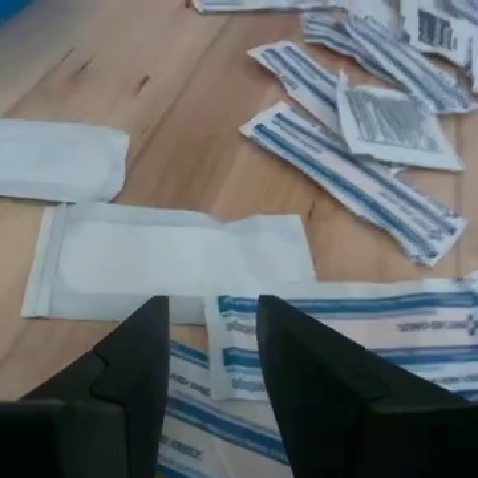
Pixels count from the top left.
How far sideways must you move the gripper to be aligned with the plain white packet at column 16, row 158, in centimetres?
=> Left: 6.7 cm
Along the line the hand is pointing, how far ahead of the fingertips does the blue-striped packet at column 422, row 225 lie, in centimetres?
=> Around 5.8 cm
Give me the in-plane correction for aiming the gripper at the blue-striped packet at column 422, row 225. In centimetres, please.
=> Right: 8.3 cm, up: 0.7 cm
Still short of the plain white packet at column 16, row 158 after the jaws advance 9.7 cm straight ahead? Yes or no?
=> No
